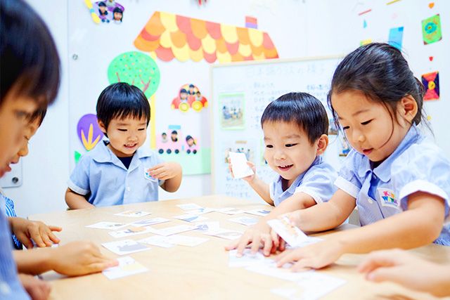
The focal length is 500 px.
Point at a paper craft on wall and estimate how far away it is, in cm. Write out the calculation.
Location: (202, 41)
Opposite edges: (140, 34), (275, 48)
Size in the image = sqrt((275 - 140)**2 + (48 - 34)**2) = 136 px
True size ~ 71.7 cm
Depth = focal length * true size / size in the image = 500 * 71.7 / 136 = 263.6 cm
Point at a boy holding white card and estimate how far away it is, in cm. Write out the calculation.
Location: (292, 164)
Opposite edges: (265, 254), (309, 94)
Size in the image = sqrt((309 - 265)**2 + (254 - 94)**2) = 166 px
True size ~ 49.6 cm
Depth = focal length * true size / size in the image = 500 * 49.6 / 166 = 149.4 cm
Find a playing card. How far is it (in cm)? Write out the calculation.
Location: (124, 246)
Opposite edges: (101, 244), (149, 248)
Size in the image = sqrt((149 - 101)**2 + (248 - 244)**2) = 48 px
True size ~ 10.8 cm
Depth = focal length * true size / size in the image = 500 * 10.8 / 48 = 112.5 cm
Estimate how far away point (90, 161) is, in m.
1.845
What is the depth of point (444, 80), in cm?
216.4
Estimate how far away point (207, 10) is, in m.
2.650
